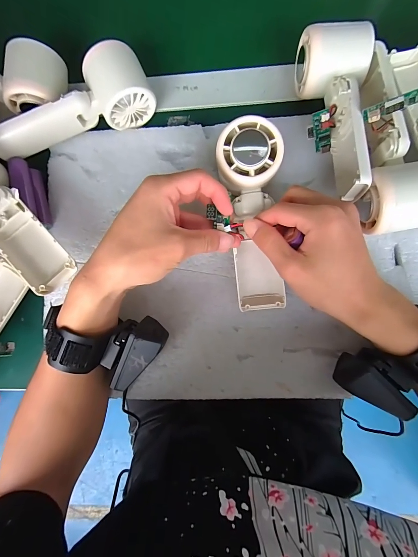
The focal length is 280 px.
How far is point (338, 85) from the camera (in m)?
0.226
